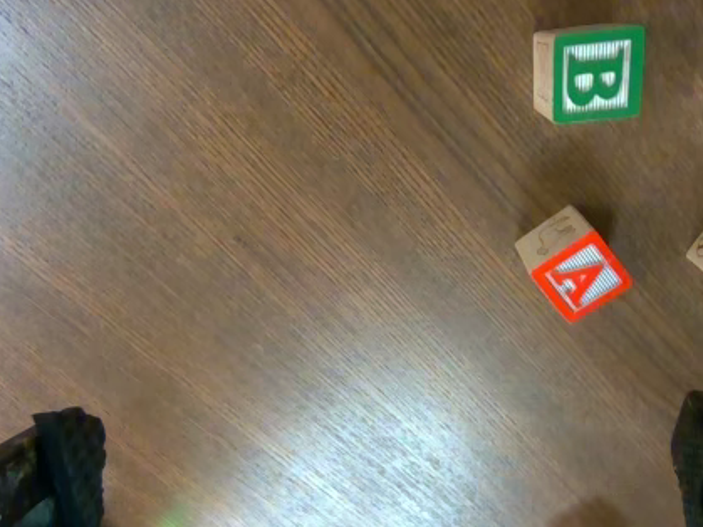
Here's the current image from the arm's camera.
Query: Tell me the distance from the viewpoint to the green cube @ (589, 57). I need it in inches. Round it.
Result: 7
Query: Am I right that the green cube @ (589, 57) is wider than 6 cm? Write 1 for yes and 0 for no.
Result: 0
